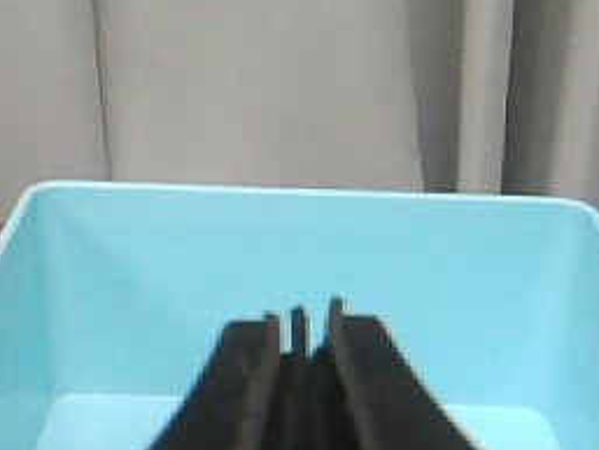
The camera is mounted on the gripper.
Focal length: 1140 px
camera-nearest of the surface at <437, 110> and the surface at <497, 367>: surface at <497, 367>
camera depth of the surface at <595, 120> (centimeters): 67
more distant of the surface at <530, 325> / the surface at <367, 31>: surface at <367, 31>
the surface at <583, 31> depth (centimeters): 65
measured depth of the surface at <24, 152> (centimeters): 65
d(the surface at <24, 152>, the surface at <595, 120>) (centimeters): 33
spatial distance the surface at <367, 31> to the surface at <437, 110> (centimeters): 7
